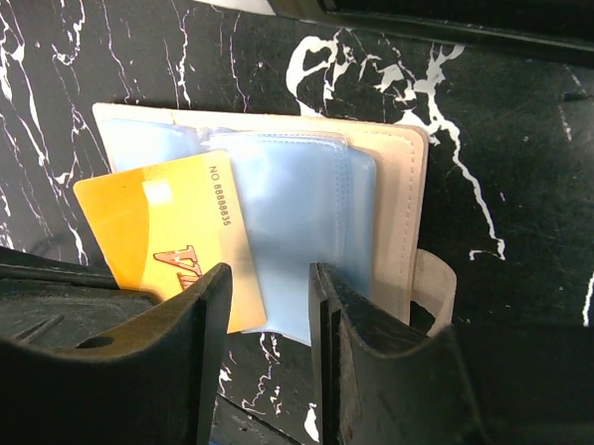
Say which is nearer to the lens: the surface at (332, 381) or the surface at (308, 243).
The surface at (332, 381).
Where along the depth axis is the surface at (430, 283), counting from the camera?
13.1 centimeters.
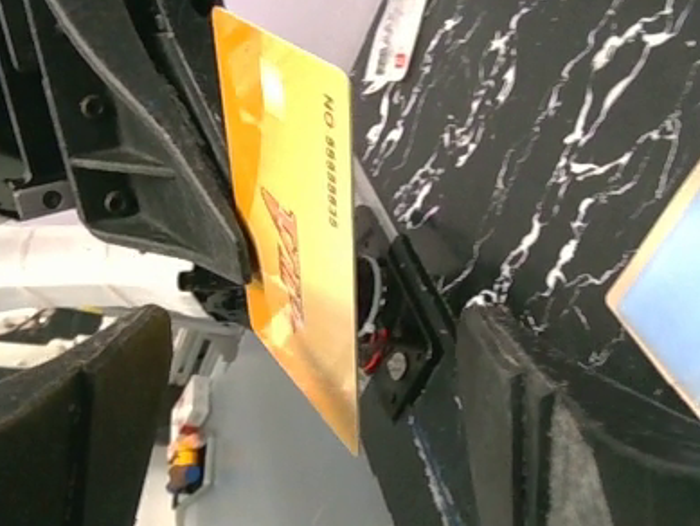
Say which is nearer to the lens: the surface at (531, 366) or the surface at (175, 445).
The surface at (531, 366).
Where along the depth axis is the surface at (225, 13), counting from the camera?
13.7 centimeters.
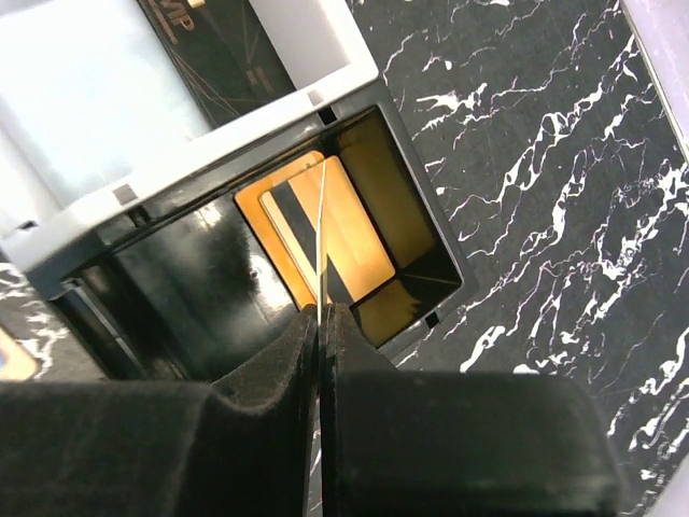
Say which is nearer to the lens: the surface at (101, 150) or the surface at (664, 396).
The surface at (101, 150).
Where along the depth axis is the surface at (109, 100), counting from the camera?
22.0 centimeters.
